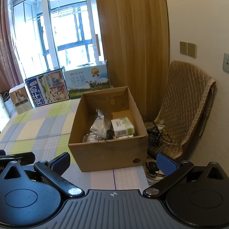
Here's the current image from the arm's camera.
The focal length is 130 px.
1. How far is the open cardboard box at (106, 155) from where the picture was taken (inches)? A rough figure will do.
approximately 14 in
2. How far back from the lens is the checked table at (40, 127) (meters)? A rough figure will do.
approximately 0.64 m
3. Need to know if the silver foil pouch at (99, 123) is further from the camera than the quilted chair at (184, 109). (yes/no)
no
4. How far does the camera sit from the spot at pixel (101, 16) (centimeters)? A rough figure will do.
approximately 68 cm
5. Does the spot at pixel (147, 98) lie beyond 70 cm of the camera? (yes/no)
yes
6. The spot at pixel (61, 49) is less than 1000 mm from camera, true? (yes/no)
no
